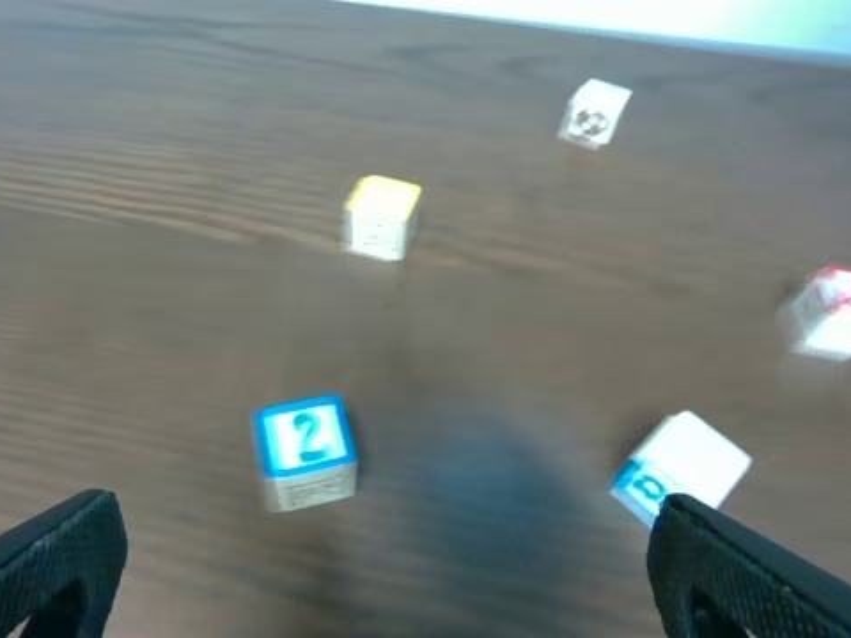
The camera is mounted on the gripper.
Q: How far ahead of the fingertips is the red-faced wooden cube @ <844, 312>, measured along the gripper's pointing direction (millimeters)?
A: Roughly 178 mm ahead of the tips.
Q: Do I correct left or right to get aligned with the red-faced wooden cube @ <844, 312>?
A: Hmm, right.
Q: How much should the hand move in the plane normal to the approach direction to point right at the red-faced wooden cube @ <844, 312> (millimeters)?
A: Shift 223 mm to the right and 45 mm down.
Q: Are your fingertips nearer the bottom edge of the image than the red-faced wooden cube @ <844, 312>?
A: Yes.
